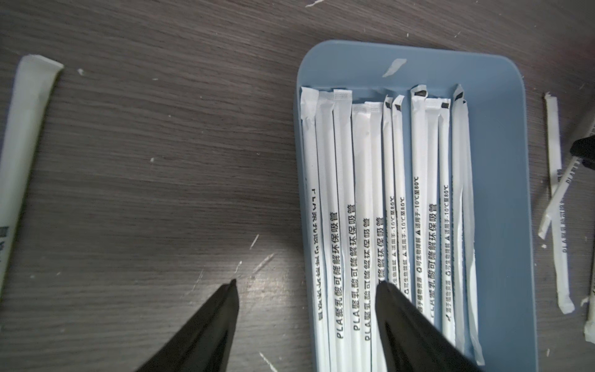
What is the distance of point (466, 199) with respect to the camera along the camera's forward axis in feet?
0.620

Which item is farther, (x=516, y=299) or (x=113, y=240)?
(x=516, y=299)

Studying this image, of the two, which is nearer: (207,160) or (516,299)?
(207,160)

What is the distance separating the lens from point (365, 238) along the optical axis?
0.158m

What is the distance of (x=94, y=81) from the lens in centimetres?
12.1

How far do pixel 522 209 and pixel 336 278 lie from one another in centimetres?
16.3

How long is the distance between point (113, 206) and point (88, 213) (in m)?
0.013

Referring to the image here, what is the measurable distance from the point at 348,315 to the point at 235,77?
183 millimetres

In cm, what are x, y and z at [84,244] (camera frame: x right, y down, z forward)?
(-12.6, 3.5, 12.0)

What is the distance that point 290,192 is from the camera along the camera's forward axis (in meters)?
0.155

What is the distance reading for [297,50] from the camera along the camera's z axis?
6.11 inches

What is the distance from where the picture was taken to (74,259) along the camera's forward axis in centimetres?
11.9

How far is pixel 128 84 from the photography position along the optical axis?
0.126 m

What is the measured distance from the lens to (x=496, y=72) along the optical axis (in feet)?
0.540

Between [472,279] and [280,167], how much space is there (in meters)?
0.201

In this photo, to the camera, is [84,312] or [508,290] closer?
[84,312]

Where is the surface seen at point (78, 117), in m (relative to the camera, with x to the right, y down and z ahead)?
(-0.128, -0.034, 0.119)
